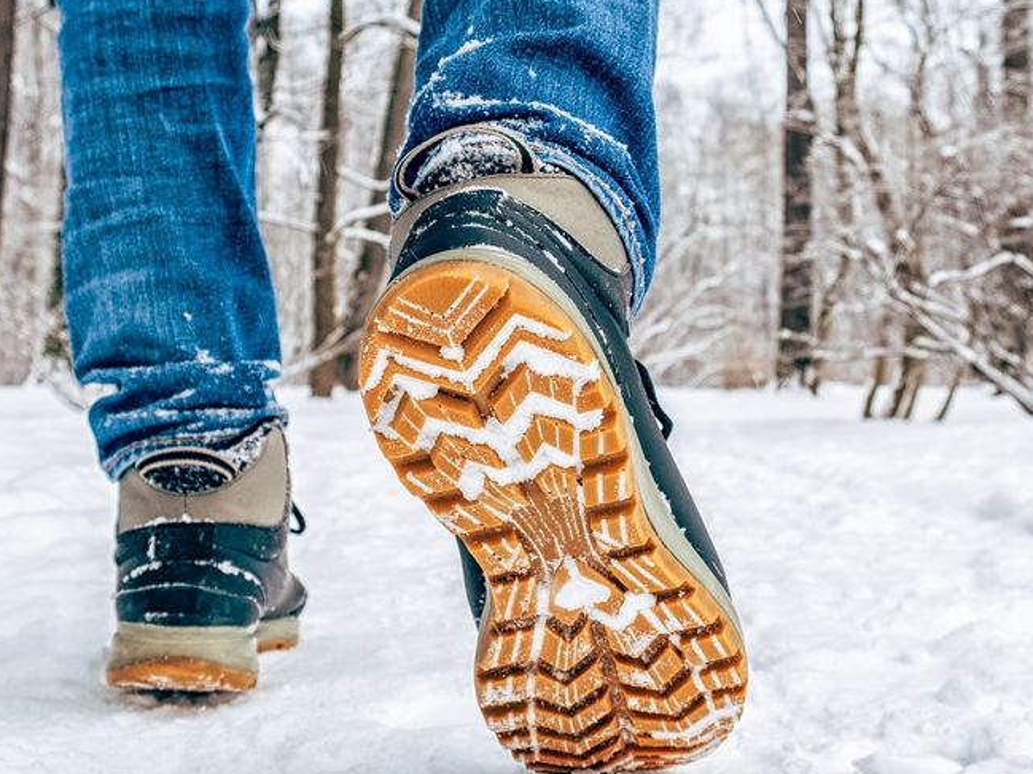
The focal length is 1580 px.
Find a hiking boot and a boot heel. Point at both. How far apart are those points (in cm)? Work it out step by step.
Hiking boot: pixel (551, 470), depth ≈ 73.6 cm
Boot heel: pixel (183, 656), depth ≈ 101.1 cm
Gap in the image plane ≈ 26.2 cm
Depth gap = 101.1 - 73.6 = 27.5 cm
Distance = sqrt(gap in the image plane^2 + depth gap^2) = sqrt(26.2^2 + 27.5^2) = 38.0 cm
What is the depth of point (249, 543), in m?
1.050
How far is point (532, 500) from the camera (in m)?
0.743
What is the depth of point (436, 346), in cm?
72.9
